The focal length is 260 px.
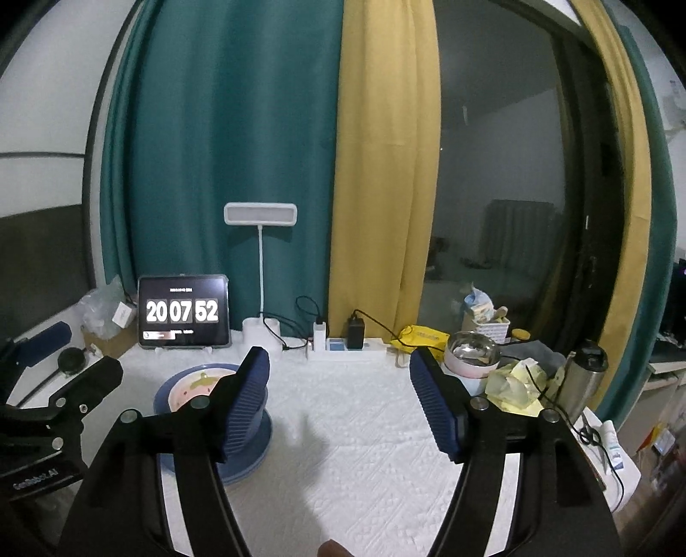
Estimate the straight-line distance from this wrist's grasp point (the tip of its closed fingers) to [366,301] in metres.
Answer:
0.505

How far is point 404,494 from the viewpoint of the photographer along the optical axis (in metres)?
0.262

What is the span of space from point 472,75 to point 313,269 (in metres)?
0.974

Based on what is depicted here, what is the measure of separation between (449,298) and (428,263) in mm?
164

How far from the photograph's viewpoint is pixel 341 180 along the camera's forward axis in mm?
537

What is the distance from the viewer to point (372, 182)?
51.3cm

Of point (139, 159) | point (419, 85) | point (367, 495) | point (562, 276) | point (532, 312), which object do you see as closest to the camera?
point (367, 495)

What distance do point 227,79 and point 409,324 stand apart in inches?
31.13

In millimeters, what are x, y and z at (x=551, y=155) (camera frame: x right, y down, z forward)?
(1004, -588, 843)

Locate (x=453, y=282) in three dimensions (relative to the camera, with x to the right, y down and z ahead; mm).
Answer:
(416, 11, 905)

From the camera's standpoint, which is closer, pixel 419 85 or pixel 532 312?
pixel 419 85

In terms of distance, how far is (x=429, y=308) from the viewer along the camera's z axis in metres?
0.906

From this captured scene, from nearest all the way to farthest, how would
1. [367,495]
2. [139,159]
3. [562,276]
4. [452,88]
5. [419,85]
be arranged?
1. [367,495]
2. [419,85]
3. [139,159]
4. [452,88]
5. [562,276]

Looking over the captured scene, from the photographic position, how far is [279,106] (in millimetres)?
510

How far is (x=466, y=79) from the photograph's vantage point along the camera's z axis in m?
0.706

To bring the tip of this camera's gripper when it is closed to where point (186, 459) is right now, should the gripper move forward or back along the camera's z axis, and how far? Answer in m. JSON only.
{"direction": "back", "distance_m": 0.081}

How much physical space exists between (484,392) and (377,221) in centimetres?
41.9

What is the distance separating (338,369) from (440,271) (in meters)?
0.537

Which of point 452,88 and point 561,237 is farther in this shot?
point 561,237

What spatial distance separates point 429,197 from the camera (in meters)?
0.537

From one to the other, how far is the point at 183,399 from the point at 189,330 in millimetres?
297

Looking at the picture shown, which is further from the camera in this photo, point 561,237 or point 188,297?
point 561,237

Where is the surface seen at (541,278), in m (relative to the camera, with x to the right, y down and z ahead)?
(1.019, -0.007, 1.051)

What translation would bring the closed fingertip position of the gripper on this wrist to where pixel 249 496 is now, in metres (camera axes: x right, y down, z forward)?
(-0.119, 0.250, 0.116)

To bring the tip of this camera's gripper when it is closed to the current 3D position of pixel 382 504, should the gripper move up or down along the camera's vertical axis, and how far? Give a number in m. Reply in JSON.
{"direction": "down", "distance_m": 0.258}

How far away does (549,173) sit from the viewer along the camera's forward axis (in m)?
0.878

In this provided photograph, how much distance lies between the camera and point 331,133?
0.551m
